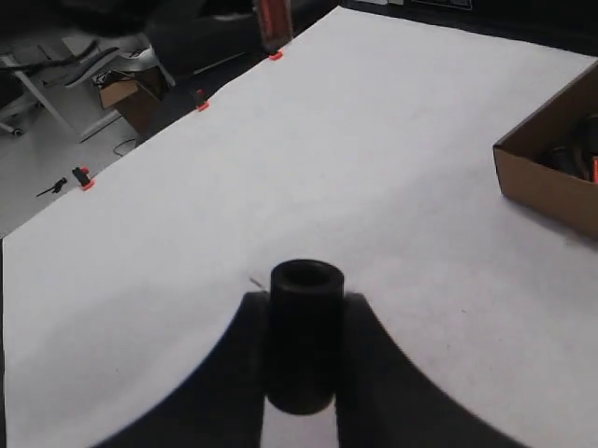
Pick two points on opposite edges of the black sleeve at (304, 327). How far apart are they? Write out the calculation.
Actual size ≈ 3.5 cm
Edge pixels: (299, 415), (309, 259)
Size in the image = √((309 − 299)² + (415 − 259)²) = 156 px
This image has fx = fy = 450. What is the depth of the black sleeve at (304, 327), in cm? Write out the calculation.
Depth = focal length × actual size / size in the image = 450 × 3.5 / 156 = 10.1 cm
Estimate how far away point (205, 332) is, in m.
0.37
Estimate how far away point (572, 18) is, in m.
0.48
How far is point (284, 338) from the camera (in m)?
0.10
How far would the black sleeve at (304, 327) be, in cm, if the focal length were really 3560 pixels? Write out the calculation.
Depth = focal length × actual size / size in the image = 3560 × 3.5 / 156 = 79.9 cm
